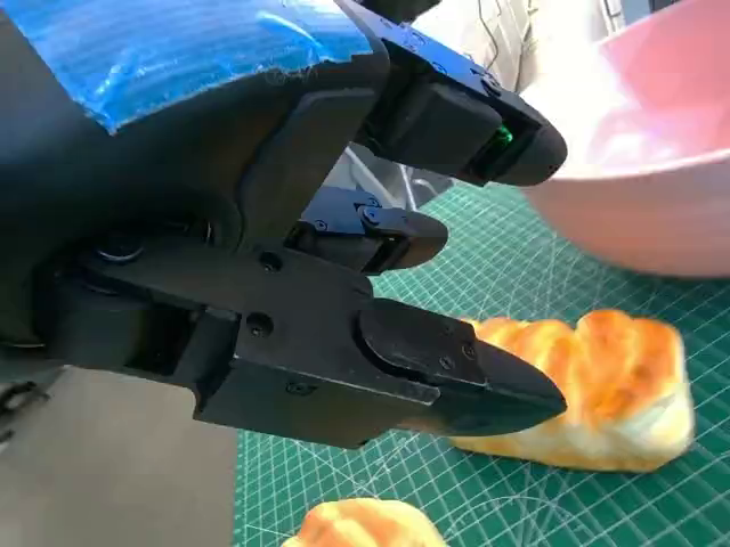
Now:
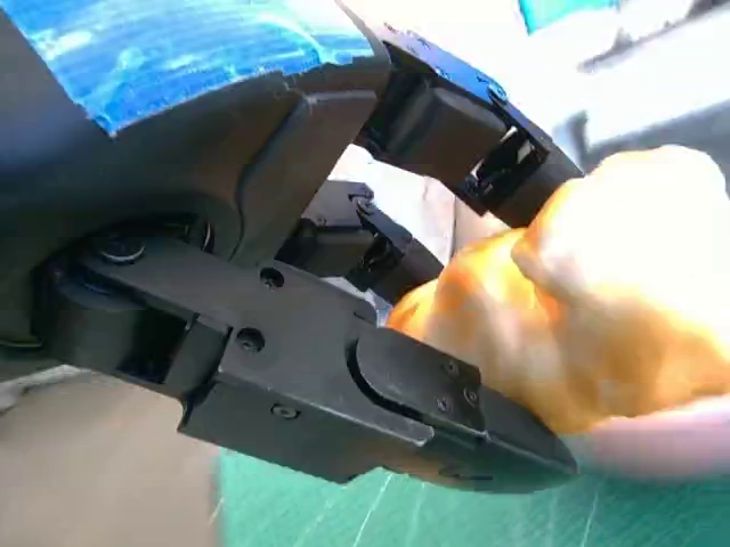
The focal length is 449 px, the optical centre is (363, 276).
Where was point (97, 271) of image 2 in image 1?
on the gripper
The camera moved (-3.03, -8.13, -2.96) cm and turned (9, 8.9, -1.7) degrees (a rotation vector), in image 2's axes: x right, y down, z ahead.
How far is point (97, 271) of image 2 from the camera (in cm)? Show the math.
In image 1: it moves with the camera, so can't triangulate
Estimated depth: about 5.5 cm
